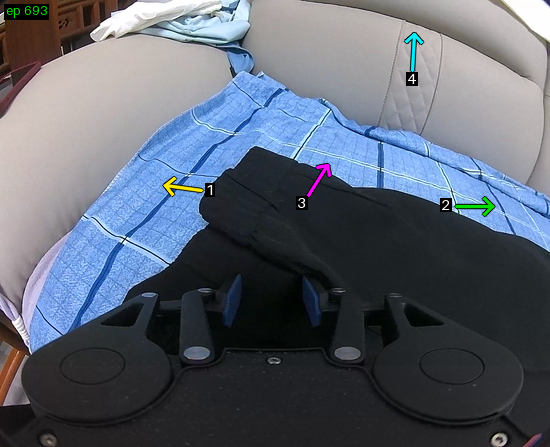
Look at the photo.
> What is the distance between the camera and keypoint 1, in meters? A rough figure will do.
Keypoint 1 sits about 0.26 meters away.
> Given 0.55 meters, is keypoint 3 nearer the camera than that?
yes
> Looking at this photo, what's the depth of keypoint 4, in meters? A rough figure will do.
That's 0.32 meters.
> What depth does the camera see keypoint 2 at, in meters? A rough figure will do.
0.27 meters or so.
